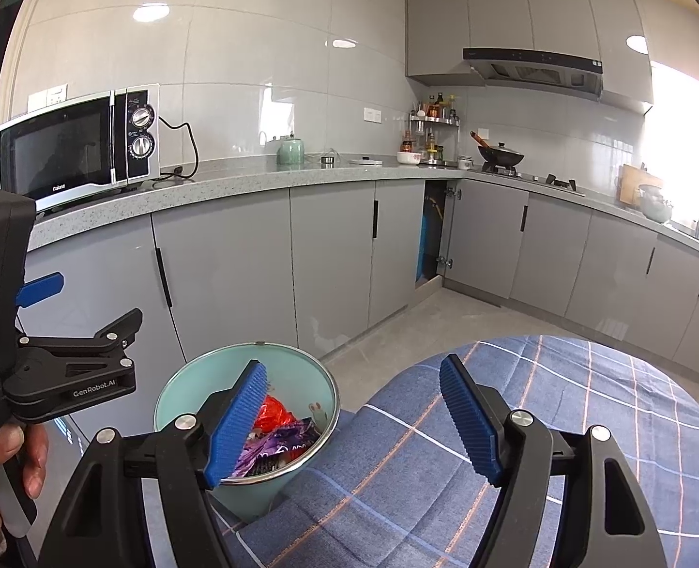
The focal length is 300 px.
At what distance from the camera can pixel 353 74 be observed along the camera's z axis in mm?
1526

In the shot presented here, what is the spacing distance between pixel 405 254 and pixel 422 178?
38.5cm

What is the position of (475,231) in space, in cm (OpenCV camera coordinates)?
(77.7, -32.4, 172.0)

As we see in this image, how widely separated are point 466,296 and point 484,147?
0.992 metres

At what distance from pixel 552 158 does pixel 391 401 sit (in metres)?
2.212

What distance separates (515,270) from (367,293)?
98.4cm

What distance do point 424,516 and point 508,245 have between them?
5.669ft

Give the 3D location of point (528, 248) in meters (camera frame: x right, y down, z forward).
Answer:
(1.043, -0.210, 1.515)

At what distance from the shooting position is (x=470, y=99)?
190.3 centimetres

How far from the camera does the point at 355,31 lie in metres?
1.392

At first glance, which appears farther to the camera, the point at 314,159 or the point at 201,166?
the point at 314,159

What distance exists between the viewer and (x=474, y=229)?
67.73 inches

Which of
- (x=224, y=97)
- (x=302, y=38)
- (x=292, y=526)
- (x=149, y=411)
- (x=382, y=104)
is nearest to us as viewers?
(x=292, y=526)

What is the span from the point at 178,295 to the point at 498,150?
6.099ft

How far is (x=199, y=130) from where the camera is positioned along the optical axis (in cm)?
105.0

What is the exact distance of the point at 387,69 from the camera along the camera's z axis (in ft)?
5.605

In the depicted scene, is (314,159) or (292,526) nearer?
(292,526)

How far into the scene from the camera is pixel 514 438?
2.67 inches

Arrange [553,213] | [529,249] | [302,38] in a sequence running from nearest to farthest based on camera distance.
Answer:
[302,38]
[553,213]
[529,249]

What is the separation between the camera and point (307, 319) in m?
1.066

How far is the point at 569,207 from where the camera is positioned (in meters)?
1.272

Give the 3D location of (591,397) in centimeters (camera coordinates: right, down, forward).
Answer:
(31.8, 14.9, 27.4)

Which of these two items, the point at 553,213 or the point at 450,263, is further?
the point at 450,263
